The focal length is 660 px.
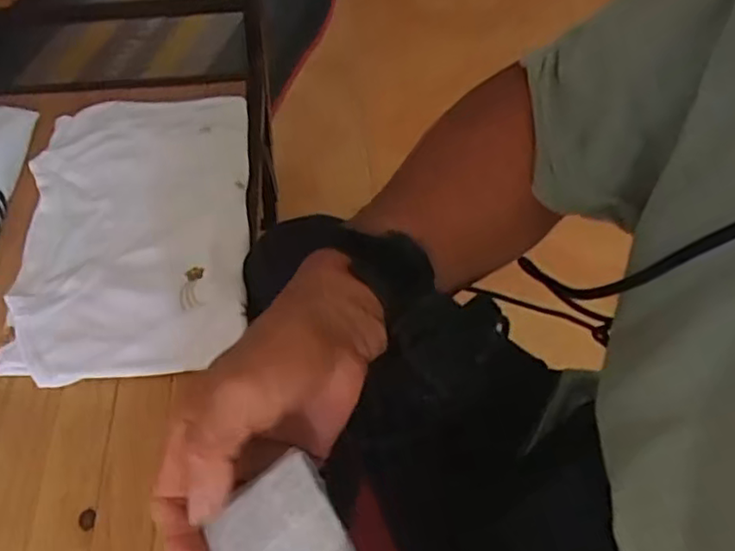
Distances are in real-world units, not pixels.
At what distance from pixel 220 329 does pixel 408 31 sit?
118.0 centimetres

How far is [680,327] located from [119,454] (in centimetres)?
40.4

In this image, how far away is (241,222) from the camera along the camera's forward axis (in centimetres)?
64.6

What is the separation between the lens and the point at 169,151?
0.71 metres

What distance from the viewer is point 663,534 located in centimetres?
31.2

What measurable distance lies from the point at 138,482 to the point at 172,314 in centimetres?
15.6

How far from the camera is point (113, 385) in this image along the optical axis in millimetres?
546

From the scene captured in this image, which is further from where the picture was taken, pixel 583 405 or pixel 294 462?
pixel 583 405

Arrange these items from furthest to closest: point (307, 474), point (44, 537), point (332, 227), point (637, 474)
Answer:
point (332, 227), point (44, 537), point (637, 474), point (307, 474)

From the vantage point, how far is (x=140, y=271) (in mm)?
620

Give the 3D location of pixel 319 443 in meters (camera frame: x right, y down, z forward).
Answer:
(-0.027, 0.088, 0.340)

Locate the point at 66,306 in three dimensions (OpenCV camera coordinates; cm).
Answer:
(-28.6, 2.9, 58.6)

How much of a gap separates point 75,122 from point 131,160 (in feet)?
0.33

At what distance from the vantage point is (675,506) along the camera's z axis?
31.3cm

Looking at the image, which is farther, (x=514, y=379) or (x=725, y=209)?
(x=514, y=379)

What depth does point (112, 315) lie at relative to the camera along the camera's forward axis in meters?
0.58

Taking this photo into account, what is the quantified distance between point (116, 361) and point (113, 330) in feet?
0.11

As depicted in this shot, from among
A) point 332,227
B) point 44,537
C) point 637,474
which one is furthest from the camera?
point 332,227

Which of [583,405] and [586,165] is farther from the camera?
[583,405]

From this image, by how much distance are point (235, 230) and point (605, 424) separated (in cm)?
39.1

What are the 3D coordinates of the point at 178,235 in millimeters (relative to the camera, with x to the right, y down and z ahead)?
(-193, -40, 645)

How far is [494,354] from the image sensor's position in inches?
21.80

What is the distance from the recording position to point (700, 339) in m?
0.32
